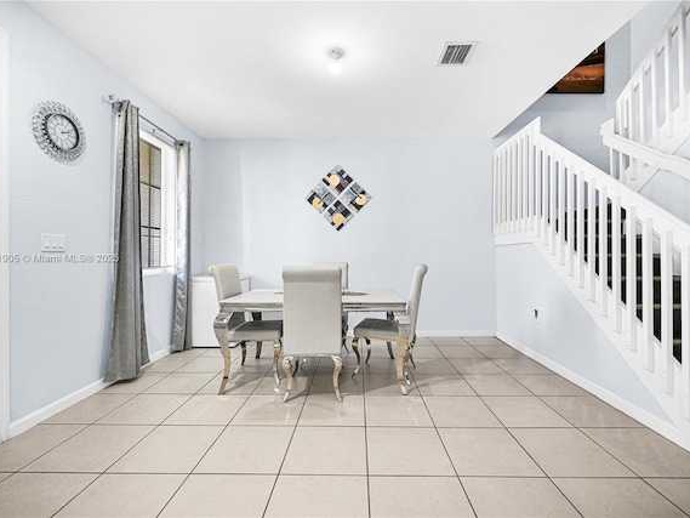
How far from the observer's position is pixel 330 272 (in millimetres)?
2598

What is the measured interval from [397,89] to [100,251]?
294 cm

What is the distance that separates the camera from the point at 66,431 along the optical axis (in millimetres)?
2293

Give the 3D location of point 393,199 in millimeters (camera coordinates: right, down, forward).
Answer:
(665, -810, 4961)

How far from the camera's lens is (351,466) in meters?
1.87

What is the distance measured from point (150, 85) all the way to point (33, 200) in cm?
163

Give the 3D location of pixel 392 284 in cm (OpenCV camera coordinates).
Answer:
(65, 35, 496)

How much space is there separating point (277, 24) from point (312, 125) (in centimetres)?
195

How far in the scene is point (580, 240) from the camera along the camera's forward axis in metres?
2.98

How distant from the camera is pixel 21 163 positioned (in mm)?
2278

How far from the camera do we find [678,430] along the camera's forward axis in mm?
2054

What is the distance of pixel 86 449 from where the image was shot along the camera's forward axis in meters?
2.08

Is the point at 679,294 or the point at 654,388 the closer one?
the point at 654,388

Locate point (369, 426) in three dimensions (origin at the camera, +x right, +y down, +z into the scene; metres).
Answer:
(0.16, 1.07, 2.32)

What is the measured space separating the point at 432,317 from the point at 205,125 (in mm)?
3786

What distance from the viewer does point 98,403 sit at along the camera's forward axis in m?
2.71

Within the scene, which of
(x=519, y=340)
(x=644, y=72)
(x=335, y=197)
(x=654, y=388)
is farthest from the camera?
(x=335, y=197)

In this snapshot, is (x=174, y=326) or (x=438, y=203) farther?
(x=438, y=203)

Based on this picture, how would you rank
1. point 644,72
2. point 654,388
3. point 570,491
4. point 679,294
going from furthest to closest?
point 644,72
point 679,294
point 654,388
point 570,491

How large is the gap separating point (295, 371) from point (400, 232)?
2437 millimetres

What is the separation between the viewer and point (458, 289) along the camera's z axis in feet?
16.2

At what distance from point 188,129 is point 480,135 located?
3735 millimetres

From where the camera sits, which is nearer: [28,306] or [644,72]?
[28,306]
